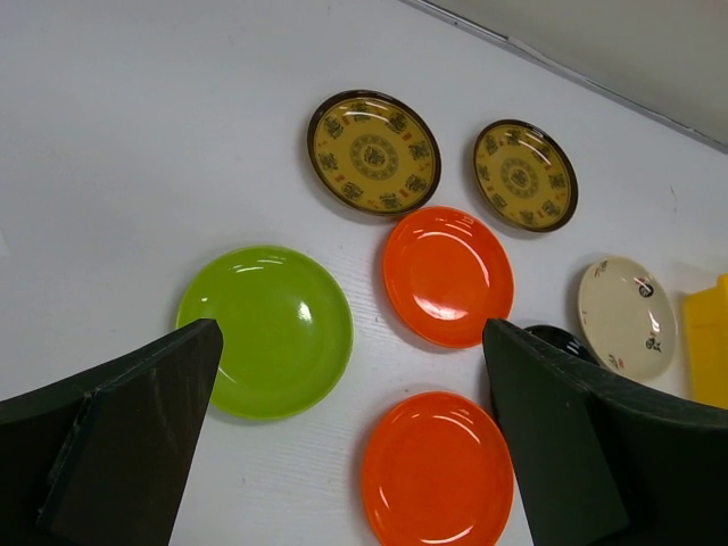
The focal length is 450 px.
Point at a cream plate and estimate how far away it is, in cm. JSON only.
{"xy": [626, 309], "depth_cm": 53.9}
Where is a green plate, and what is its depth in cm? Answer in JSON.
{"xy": [279, 307], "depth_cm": 39.6}
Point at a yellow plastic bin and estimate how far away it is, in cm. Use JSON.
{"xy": [706, 307], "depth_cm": 54.8}
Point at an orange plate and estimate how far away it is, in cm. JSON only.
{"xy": [448, 275], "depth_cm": 46.7}
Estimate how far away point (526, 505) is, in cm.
11.4
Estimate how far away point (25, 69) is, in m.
0.390
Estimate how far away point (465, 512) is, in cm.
39.8
